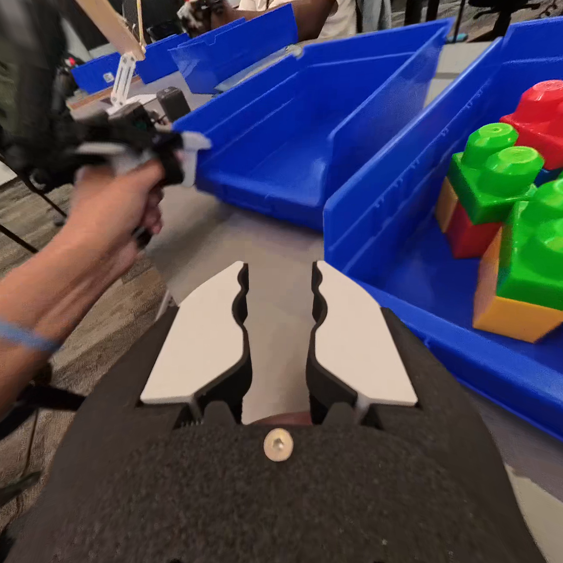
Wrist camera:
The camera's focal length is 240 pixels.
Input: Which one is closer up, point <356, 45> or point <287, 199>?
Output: Looking at point <356, 45> and point <287, 199>, the camera sits closer to point <287, 199>.
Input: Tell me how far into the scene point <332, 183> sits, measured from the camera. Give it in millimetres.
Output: Measured from the camera, point <332, 183> is 203 millimetres away.
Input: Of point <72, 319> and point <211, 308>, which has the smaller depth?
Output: Of point <211, 308> and point <72, 319>, the one nearer the lens is point <211, 308>.
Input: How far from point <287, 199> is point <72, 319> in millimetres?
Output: From point <72, 319> to point <287, 199> it is 227 millimetres.
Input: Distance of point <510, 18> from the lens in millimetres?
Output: Point <510, 18> has a depth from the camera of 1873 millimetres.
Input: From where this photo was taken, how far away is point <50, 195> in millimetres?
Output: In camera coordinates, point <50, 195> has a depth of 2695 millimetres.
